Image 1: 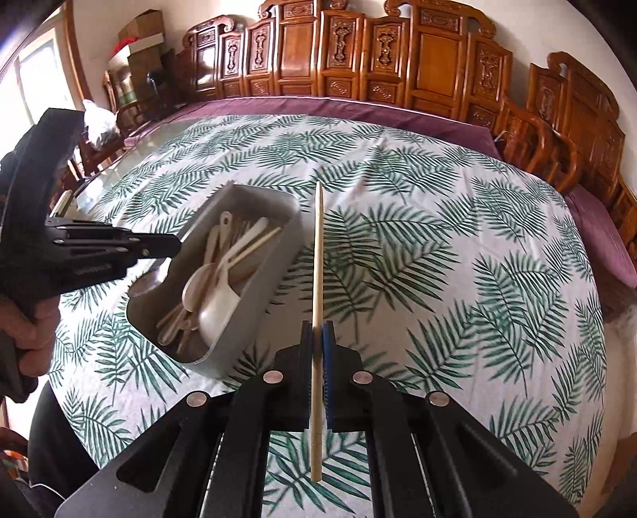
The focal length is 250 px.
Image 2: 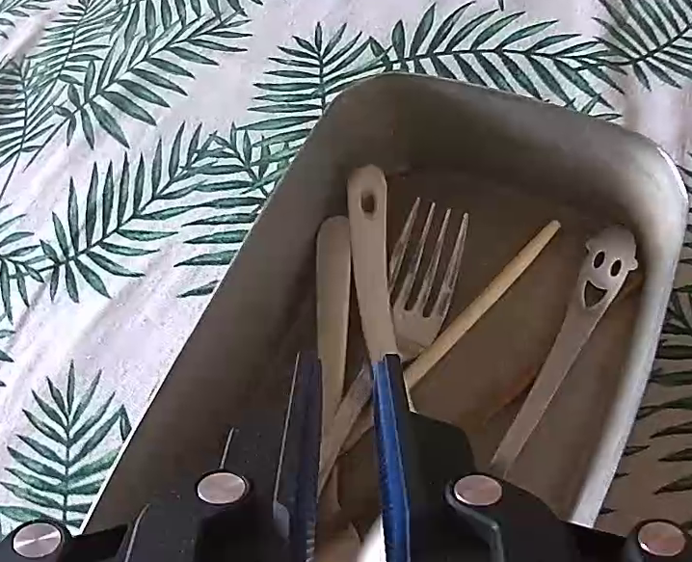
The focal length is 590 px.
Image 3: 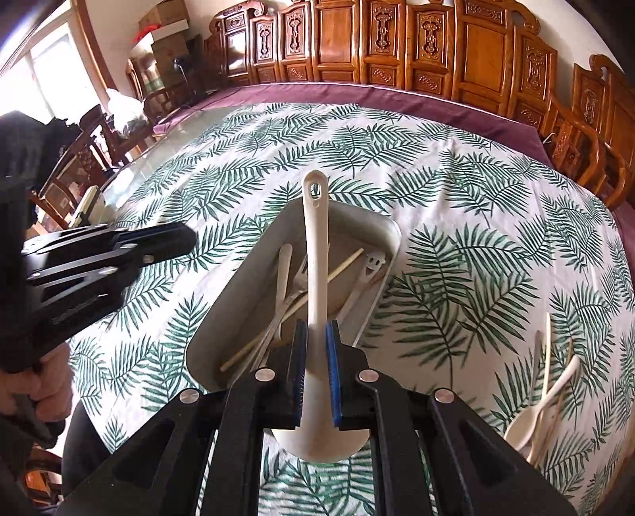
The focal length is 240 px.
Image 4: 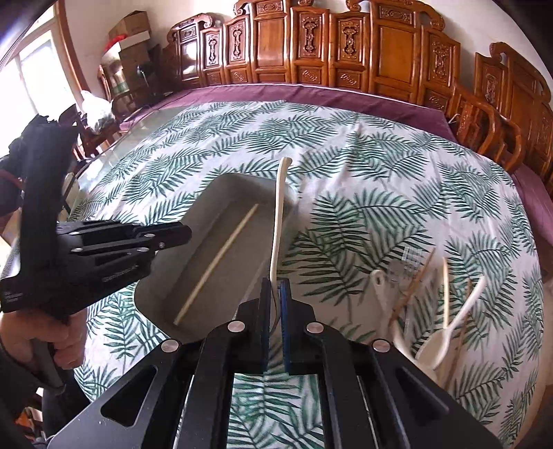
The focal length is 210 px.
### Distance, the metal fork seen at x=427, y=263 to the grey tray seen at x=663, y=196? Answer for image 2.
Close to 3.5 in.

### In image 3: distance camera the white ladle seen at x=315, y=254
It's 5.4 in away.

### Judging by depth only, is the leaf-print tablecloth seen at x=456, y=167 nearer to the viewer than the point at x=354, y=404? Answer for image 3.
No.

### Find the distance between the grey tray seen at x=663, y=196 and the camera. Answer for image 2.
Close to 6.5 in.

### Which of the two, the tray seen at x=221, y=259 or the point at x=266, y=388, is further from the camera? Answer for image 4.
The tray seen at x=221, y=259, I'd say.

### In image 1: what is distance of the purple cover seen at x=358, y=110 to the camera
It's about 33.9 in away.

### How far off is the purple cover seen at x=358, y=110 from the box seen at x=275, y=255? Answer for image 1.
That's roughly 36.7 in.

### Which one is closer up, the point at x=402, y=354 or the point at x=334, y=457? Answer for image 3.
The point at x=334, y=457 sits closer.

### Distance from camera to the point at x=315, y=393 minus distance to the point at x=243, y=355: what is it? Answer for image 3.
Close to -4.7 in.

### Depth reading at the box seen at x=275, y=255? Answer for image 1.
The camera is 9.0 in from the box seen at x=275, y=255.

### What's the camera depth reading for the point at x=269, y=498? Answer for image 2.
That's 3.3 in.

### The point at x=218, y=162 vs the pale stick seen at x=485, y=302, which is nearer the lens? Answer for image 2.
The pale stick seen at x=485, y=302 is the nearer one.

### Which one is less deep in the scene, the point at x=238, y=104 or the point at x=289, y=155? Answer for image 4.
Looks like the point at x=289, y=155.

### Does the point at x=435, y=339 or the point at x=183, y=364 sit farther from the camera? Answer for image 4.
That would be the point at x=435, y=339.

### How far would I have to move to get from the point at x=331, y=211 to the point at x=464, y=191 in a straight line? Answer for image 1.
Looks like 9.4 in.

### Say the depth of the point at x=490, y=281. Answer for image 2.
8.3 in.

